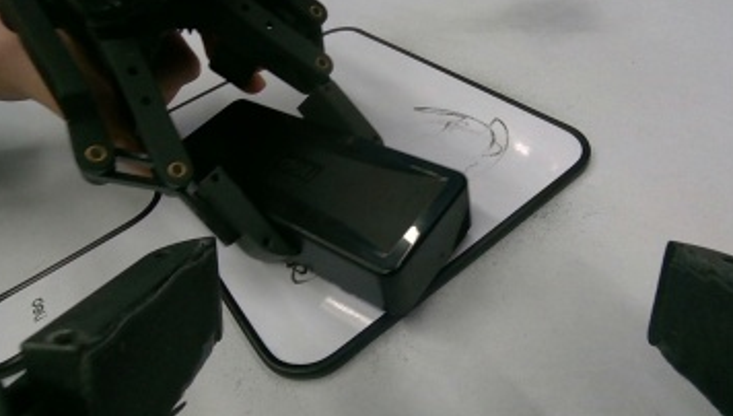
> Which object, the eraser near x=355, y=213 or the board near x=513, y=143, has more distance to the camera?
The board is more distant.
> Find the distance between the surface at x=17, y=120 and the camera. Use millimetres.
I'd estimate 317 millimetres.
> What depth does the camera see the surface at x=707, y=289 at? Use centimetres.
I'd say 7.3 centimetres.
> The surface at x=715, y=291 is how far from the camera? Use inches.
Looks like 2.8 inches.
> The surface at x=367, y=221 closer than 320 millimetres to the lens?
Yep.
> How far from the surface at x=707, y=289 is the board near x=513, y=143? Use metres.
Looks like 0.133 metres.
